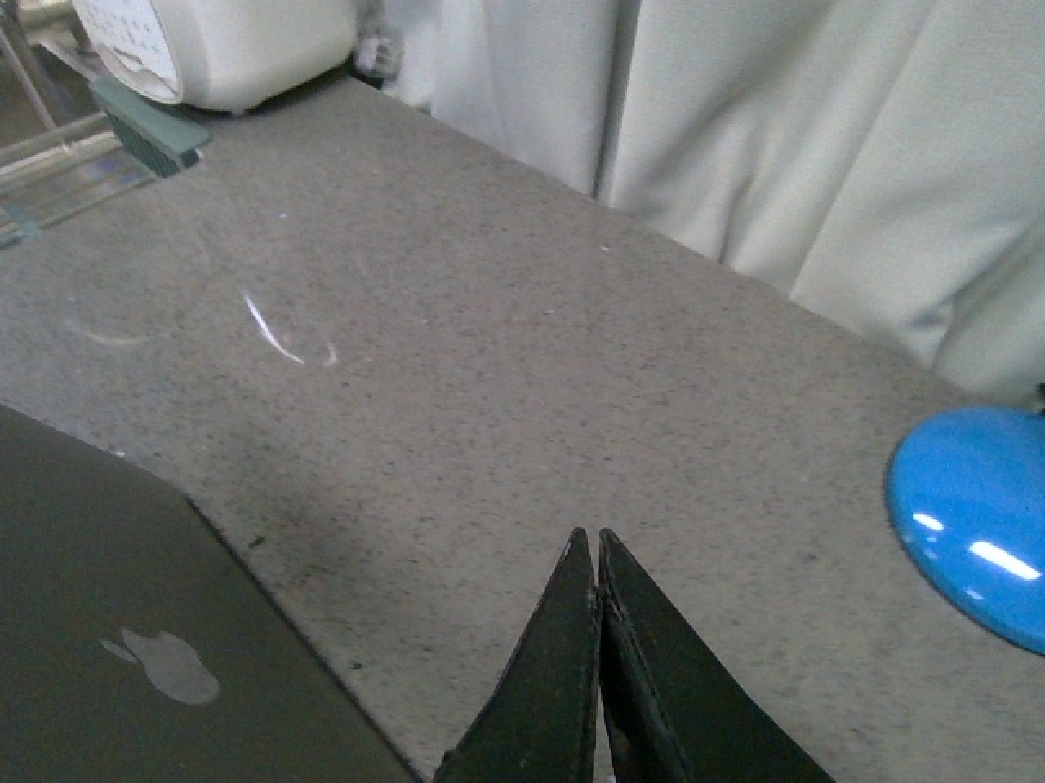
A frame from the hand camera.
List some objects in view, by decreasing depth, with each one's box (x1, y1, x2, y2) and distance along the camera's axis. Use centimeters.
- white plastic appliance: [73, 0, 358, 113], 51.9 cm
- white curtain: [385, 0, 1045, 405], 33.1 cm
- blue pot lid: [887, 408, 1045, 654], 31.4 cm

